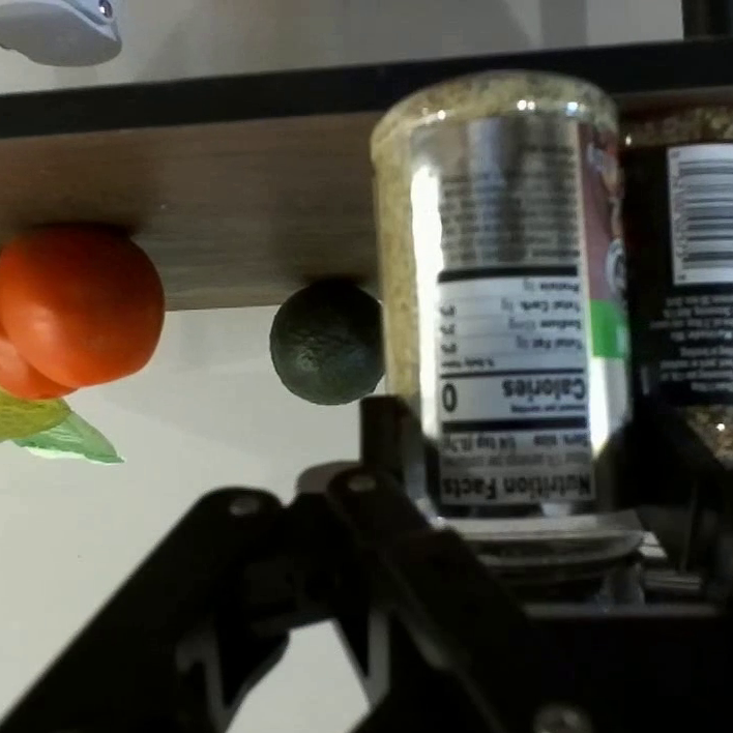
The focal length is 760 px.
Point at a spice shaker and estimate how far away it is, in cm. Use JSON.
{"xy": [497, 143], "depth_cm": 14.6}
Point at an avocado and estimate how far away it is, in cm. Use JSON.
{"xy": [327, 358], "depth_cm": 38.3}
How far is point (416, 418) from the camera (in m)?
0.15
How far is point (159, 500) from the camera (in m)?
0.60
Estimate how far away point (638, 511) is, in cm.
14.7
